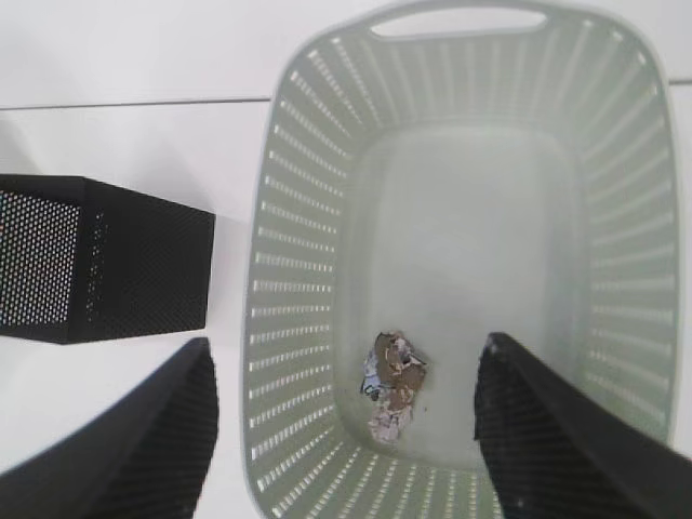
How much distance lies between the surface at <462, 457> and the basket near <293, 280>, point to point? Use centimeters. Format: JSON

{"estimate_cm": 12.5}

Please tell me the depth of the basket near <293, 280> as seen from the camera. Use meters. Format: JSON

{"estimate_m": 0.254}

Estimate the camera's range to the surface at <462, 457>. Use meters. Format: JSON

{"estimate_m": 0.271}

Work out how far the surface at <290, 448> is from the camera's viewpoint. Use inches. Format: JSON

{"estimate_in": 9.4}

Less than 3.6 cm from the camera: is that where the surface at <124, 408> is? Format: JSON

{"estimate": false}

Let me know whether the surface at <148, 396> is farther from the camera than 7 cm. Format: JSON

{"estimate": true}

